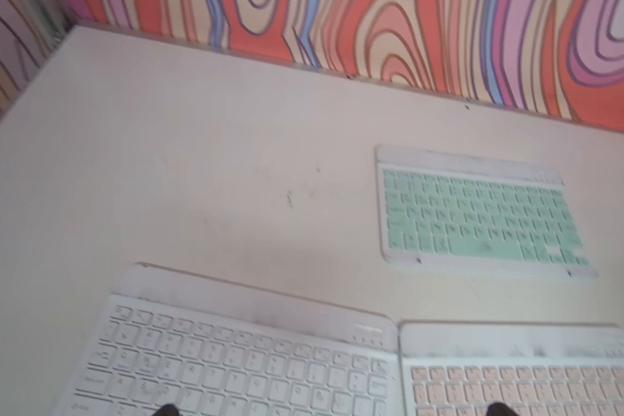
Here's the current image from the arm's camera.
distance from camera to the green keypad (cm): 34.9
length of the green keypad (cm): 23.2
